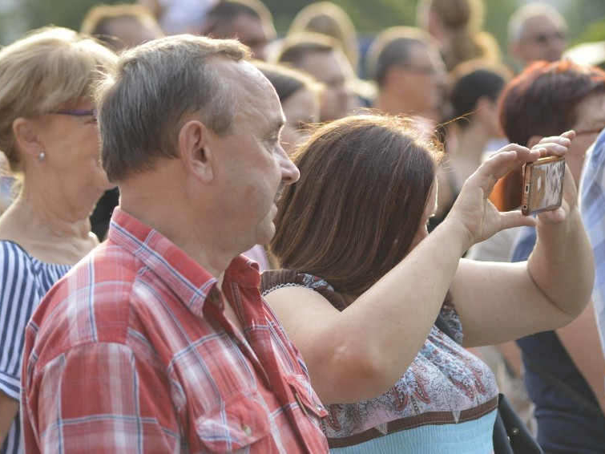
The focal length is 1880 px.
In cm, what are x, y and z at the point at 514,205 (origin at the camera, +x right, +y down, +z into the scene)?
(84, -8, 747)

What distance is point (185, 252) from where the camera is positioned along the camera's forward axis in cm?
364

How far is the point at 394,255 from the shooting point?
16.5 ft

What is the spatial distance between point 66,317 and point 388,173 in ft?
6.10

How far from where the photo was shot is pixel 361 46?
72.3 feet

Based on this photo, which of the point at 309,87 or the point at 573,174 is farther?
the point at 309,87

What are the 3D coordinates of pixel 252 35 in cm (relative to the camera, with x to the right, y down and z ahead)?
(-35, -132, 1298)

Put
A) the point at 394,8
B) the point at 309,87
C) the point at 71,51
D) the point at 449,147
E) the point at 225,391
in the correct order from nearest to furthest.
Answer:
the point at 225,391
the point at 71,51
the point at 309,87
the point at 449,147
the point at 394,8

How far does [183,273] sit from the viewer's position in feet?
11.4

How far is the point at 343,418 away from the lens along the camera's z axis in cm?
474

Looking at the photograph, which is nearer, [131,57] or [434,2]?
[131,57]

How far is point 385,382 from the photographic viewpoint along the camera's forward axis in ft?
14.0

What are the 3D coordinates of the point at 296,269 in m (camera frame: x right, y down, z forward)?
(-0.01, 0.11, 5.00)

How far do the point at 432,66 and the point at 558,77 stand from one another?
6191mm

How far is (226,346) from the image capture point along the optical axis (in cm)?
355

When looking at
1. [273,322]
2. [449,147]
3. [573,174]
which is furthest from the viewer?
[449,147]

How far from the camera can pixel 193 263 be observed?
138 inches

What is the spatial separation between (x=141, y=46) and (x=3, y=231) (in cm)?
198

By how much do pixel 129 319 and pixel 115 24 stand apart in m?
8.12

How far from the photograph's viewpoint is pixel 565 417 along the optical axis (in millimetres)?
6684

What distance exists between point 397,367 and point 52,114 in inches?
73.9

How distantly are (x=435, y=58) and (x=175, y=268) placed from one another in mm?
11102

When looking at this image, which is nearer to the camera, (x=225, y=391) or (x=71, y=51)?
(x=225, y=391)
